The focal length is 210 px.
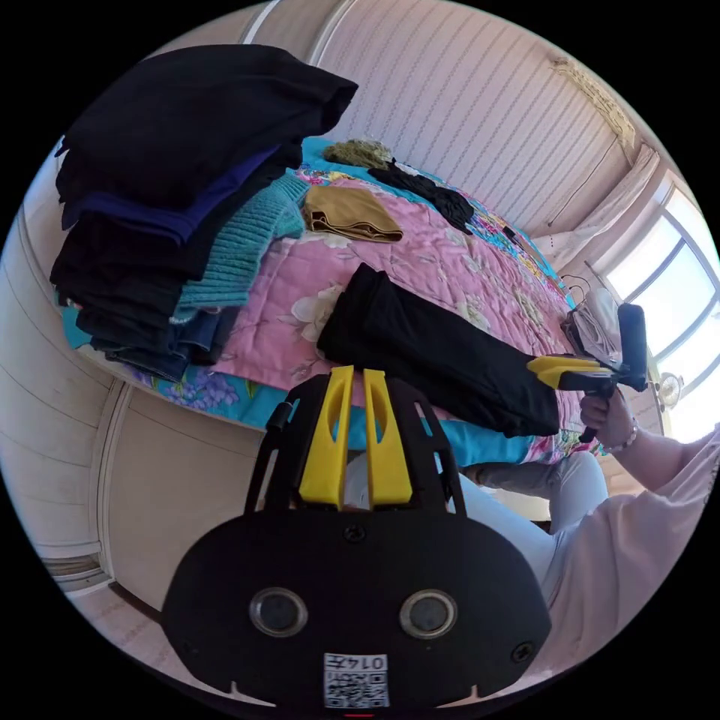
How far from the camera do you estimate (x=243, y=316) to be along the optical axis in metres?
0.284

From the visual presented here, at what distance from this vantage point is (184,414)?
704mm

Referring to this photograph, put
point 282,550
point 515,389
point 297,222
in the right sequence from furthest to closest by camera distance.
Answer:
point 515,389 → point 297,222 → point 282,550

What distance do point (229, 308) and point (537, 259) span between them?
2065 millimetres

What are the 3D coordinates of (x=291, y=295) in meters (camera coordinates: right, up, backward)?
(-0.115, 0.118, -0.320)

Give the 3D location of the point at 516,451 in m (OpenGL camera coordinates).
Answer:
(0.386, -0.209, -0.421)

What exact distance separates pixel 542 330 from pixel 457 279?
43.8 cm

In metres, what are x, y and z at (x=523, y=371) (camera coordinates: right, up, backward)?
(0.372, -0.008, -0.405)

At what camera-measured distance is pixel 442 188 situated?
3.083 feet

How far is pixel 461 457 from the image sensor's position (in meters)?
0.377

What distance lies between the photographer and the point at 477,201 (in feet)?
4.711

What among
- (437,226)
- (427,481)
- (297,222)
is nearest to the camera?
(427,481)

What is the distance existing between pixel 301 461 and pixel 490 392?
358 mm

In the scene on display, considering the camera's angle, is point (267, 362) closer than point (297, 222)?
No

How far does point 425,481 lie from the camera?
2.52 inches

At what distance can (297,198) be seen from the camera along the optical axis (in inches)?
10.28

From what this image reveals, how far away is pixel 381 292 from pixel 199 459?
0.919 metres

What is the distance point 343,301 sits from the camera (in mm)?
319

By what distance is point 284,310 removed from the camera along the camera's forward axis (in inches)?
12.09

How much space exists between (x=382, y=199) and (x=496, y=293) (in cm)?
52.2

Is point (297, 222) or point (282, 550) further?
point (297, 222)

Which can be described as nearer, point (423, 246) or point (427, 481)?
point (427, 481)

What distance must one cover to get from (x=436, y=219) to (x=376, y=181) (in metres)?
0.369
